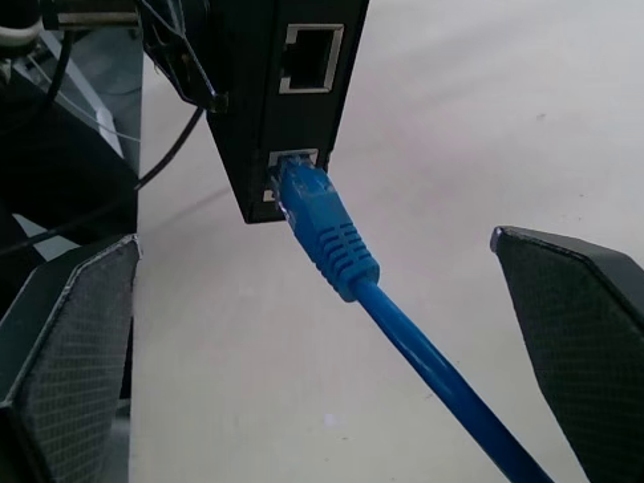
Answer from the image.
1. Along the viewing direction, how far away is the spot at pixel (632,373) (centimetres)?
6.9 cm.
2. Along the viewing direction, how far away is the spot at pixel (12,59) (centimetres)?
24.2 cm.
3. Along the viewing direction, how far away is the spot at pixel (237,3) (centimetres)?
11.2 cm.
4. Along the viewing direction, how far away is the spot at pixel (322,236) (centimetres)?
10.4 cm.
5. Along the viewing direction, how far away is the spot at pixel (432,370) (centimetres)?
8.0 cm.
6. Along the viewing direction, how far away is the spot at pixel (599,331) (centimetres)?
7.5 cm.
